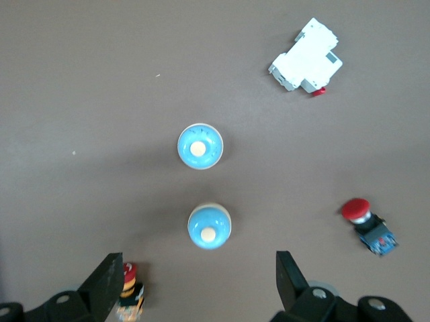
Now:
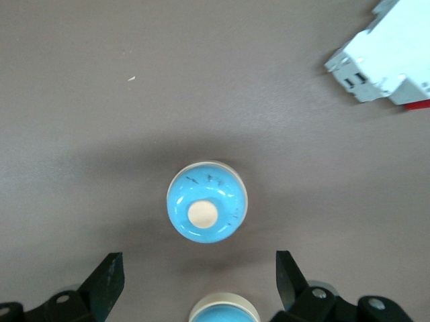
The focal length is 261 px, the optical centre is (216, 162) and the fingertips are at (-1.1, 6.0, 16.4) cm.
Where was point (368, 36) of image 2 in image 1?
[286, 55]
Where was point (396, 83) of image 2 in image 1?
[299, 81]
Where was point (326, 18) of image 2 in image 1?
[269, 43]
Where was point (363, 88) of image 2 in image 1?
[286, 83]
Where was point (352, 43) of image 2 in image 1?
[276, 59]
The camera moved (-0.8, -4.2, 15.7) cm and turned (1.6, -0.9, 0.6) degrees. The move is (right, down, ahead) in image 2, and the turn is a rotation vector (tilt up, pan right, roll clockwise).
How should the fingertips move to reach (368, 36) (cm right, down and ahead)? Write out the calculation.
In image 1: (286, 55)
Lens distortion: small
Without the rotation = (286, 55) rotated by (-1.6, 0.9, -0.6) degrees = (289, 62)
Parallax in x = 289 - 368 = -79 px
Pixels from centre = 289 - 216 = 73 px
Depth = (focal length * move right - pixels from centre * move ahead) / parallax = (261 * (-0.8) - 73 * 15.7) / (-79) = (-208.8 - 1146.1) / (-79) = -1354.9 / (-79) = 17.2 cm
Right of the camera ~ 10.2 cm
Down from the camera ~ -8.4 cm
From the fingertips = (right, down, depth) - fingertips = (10.2, -8.4, 17.2) - (-1.1, 6.0, 16.4) = (11.3, -14.4, 0.8) cm
Would the fingertips close on that exact spot? no
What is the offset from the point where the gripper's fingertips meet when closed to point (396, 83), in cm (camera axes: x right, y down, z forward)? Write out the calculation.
In image 1: (299, 81)
Lens distortion: small
Without the rotation = (299, 81) rotated by (-1.6, 0.9, -0.6) degrees = (302, 88)
Parallax in x = 302 - 396 = -94 px
Pixels from centre = 302 - 216 = 86 px
Depth = (focal length * move right - pixels from centre * move ahead) / parallax = (261 * (-0.8) - 86 * 15.7) / (-94) = (-208.8 - 1350.2) / (-94) = -1559 / (-94) = 16.6 cm
Right of the camera ~ 11.6 cm
Down from the camera ~ -5.1 cm
From the fingertips = (right, down, depth) - fingertips = (11.6, -5.1, 16.6) - (-1.1, 6.0, 16.4) = (12.7, -11.1, 0.2) cm
Would the fingertips close on that exact spot? no
